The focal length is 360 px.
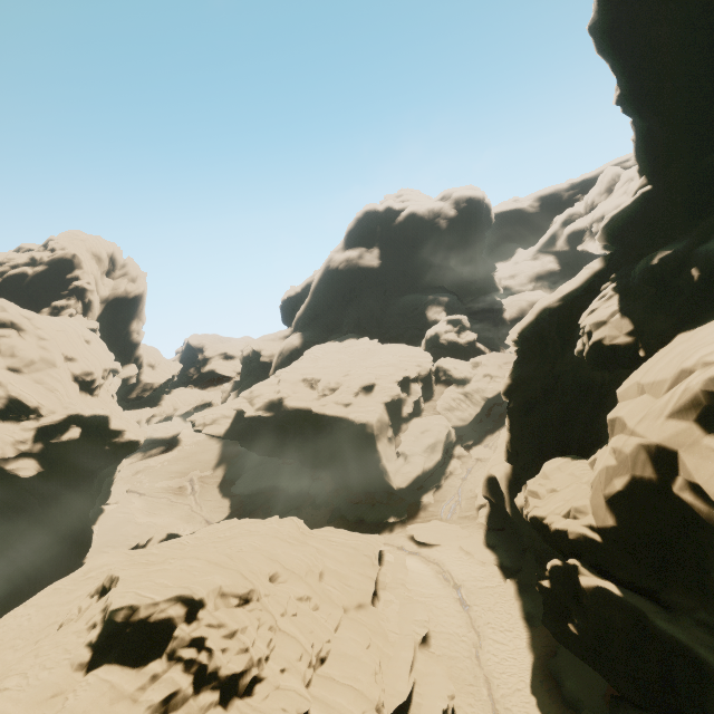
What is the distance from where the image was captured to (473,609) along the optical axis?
2508cm

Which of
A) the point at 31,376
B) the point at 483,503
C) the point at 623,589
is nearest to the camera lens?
the point at 623,589

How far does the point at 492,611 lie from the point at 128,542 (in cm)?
4631

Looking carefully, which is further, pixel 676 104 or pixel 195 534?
pixel 195 534

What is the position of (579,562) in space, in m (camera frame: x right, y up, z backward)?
(9.00, -8.32, -14.43)

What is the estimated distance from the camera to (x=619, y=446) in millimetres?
13734

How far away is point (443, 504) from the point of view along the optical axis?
123 feet

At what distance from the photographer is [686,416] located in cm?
1171

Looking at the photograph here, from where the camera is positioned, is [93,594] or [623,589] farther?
[93,594]

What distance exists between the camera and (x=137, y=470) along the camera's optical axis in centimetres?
7156

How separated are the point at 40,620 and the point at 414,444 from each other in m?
33.7

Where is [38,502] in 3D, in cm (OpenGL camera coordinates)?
(-3454, -1579, -3872)

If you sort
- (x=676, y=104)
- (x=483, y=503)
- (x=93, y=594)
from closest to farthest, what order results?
(x=676, y=104)
(x=93, y=594)
(x=483, y=503)

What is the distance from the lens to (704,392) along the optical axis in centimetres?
1139

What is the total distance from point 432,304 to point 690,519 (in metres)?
61.5

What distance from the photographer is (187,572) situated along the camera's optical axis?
17.3 m

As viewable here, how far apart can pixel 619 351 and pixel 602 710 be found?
17.3 m

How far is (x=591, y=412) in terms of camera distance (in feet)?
70.0

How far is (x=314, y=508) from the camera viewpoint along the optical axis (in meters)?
46.2

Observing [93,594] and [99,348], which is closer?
[93,594]

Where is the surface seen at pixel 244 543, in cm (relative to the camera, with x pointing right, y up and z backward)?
(-725, -1209, -2309)

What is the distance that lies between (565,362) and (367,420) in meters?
24.4

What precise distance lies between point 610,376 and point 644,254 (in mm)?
6793
